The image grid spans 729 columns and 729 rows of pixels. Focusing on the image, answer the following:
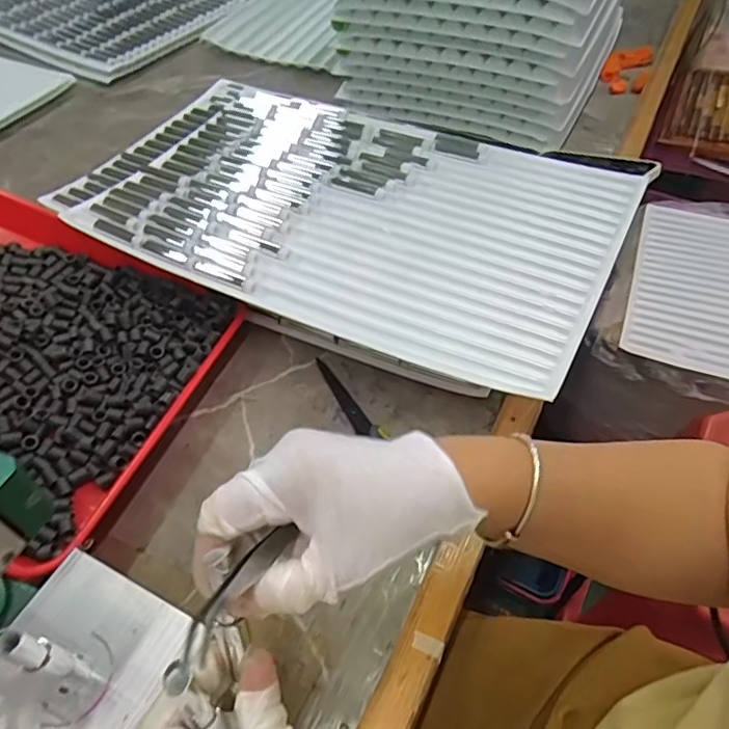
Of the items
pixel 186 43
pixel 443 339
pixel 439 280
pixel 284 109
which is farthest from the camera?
pixel 186 43

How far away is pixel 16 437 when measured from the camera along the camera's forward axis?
46.9 centimetres

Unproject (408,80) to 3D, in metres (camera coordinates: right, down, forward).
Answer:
(0.058, -0.376, 0.774)

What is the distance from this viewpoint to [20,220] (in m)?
0.596

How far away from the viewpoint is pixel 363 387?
1.764 feet

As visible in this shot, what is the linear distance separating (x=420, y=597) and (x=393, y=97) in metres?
0.665

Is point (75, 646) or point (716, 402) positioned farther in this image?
point (716, 402)

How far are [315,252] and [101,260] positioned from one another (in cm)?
22.1

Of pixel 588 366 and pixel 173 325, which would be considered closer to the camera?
pixel 173 325

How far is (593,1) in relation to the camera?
611 mm

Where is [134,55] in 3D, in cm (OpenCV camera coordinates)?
(-37.9, -50.9, 96.3)

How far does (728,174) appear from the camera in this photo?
115.7 cm

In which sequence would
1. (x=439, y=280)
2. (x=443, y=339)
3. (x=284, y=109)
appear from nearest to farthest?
1. (x=443, y=339)
2. (x=439, y=280)
3. (x=284, y=109)

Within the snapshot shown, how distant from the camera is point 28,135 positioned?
842 mm

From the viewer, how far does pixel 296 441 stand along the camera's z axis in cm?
26.7

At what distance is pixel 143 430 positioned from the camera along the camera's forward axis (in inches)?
19.15

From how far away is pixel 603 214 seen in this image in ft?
1.852

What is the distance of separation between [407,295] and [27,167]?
2.056 ft

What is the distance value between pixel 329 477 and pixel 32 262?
1.558 feet

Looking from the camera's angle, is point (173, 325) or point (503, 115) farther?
point (503, 115)

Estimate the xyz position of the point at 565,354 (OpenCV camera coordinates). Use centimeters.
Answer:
(15.4, -0.8, 44.8)

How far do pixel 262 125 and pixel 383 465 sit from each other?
1.787 feet

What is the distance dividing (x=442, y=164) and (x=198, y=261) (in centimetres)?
28.1
